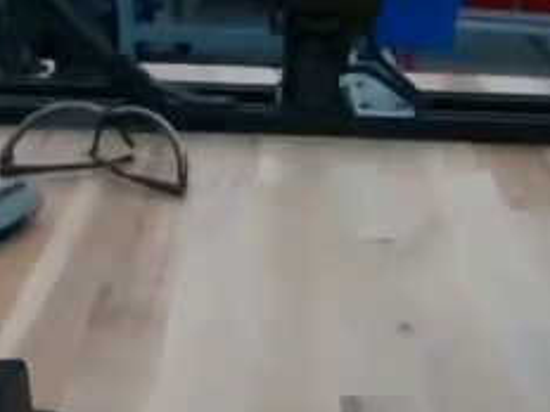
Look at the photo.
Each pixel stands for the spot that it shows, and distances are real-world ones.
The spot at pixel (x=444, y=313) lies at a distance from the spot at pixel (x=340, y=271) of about 6.9 centimeters.
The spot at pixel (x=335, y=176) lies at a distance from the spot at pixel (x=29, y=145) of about 24.5 centimeters.
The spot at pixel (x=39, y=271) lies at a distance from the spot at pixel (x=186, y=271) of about 8.8 centimeters.
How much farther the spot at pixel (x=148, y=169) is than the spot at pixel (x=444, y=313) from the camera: 14.8 centimeters.
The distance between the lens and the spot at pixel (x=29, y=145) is 60.7 centimeters.
